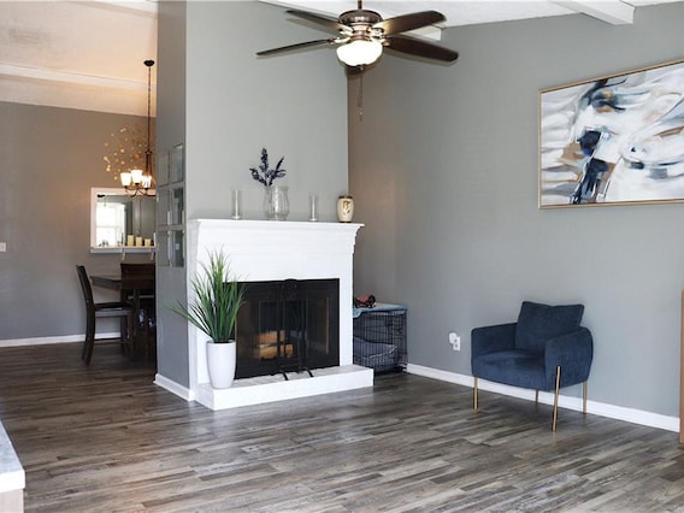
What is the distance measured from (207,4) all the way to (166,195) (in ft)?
5.11

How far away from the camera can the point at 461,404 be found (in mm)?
4631

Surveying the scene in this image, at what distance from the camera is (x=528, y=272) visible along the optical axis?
4.83m

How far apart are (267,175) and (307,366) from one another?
64.7 inches

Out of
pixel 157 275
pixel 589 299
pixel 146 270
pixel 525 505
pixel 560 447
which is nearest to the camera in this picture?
pixel 525 505

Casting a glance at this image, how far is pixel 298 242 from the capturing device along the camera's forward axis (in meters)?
5.04

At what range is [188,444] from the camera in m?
3.60

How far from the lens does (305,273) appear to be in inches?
202

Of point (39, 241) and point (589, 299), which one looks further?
point (39, 241)

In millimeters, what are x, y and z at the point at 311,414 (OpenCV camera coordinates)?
(-219, 1124, 4289)

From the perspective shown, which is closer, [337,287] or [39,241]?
[337,287]

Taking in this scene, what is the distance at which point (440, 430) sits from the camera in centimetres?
394

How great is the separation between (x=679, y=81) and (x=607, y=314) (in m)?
1.60

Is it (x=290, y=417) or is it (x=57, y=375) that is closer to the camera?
(x=290, y=417)

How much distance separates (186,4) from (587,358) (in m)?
3.94

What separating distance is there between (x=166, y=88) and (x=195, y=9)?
0.70 metres

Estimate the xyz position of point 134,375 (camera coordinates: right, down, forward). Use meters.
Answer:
(-1.94, 1.11, 5.59)

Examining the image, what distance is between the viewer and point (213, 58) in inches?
186

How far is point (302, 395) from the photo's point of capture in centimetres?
481

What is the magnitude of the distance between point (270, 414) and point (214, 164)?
1.98m

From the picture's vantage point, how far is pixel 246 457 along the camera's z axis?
3.40m

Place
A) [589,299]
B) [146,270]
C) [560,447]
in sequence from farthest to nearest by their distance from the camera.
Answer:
[146,270], [589,299], [560,447]

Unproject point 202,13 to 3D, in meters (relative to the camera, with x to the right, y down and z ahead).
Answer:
(-1.08, -1.89, 4.67)
